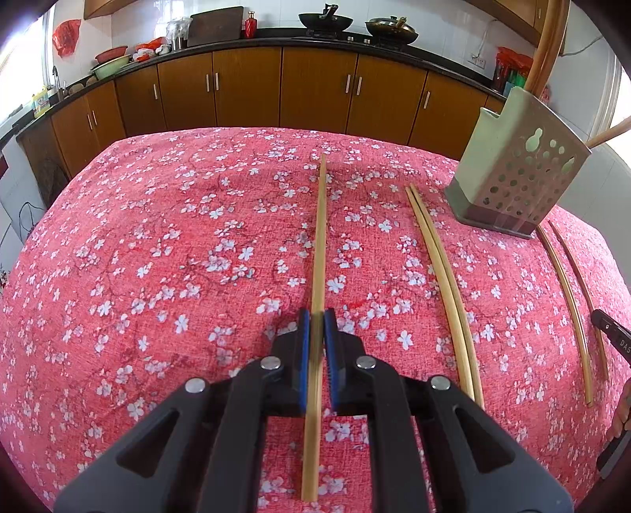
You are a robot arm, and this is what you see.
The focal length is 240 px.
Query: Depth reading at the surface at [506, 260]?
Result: I'd say 17.6 cm.
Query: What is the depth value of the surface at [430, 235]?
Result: Roughly 17.9 cm from the viewpoint.
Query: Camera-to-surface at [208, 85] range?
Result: Looks like 100.8 cm.
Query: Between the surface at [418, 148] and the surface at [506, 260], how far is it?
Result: About 136.9 cm apart.
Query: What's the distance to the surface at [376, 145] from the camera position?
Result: The camera is 28.0 cm from the surface at [376, 145].
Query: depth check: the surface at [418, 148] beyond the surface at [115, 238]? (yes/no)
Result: Yes
